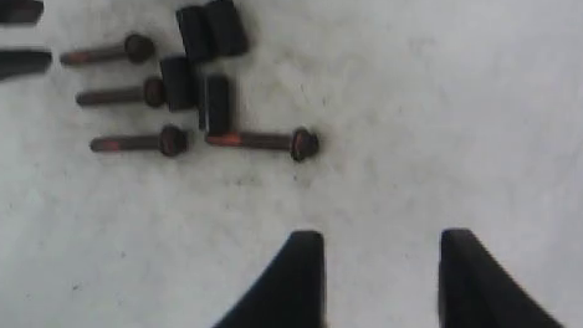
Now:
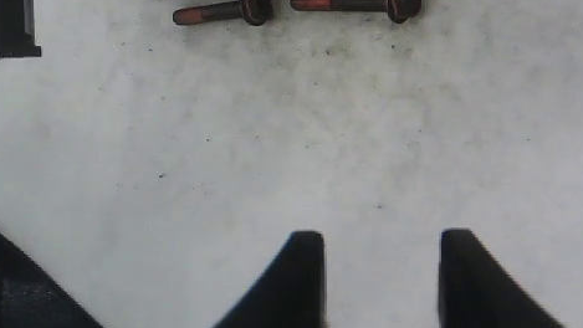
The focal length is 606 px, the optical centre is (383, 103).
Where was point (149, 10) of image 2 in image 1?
[66, 137]
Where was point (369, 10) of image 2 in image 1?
[275, 148]
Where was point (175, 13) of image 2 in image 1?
[92, 141]
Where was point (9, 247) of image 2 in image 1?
out of view
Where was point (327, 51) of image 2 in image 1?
[237, 180]
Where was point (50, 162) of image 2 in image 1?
out of view
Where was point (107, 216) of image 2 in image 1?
out of view
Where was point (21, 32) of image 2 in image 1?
moved
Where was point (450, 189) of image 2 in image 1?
[344, 297]
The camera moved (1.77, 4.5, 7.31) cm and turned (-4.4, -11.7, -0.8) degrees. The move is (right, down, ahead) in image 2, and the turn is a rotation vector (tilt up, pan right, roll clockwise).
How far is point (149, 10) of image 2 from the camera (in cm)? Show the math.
Same point in image 1: (66, 137)
Lens distortion: small
Without the rotation = (66, 137) rotated by (4.4, 11.7, 0.8) degrees = (210, 86)
Shift in y = 86 - 10 = 76 px
Pixels from centre = 86 - 103 = -17 px
Depth = (focal length · move down - pixels from centre · move ahead) / shift = (606 · 4.5 - (-17) · 7.31) / 76 = (2727 - (-124.27)) / 76 = 2851.27 / 76 = 37.5 cm
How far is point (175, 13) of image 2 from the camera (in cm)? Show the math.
Same point in image 1: (92, 141)
Lens distortion: small
Without the rotation = (92, 141) rotated by (4.4, 11.7, 0.8) degrees = (233, 90)
Shift in y = 90 - 13 = 77 px
Pixels from centre = 90 - 103 = -13 px
Depth = (focal length · move down - pixels from centre · move ahead) / shift = (606 · 4.5 - (-13) · 7.31) / 77 = (2727 - (-95.03)) / 77 = 2822.03 / 77 = 36.6 cm
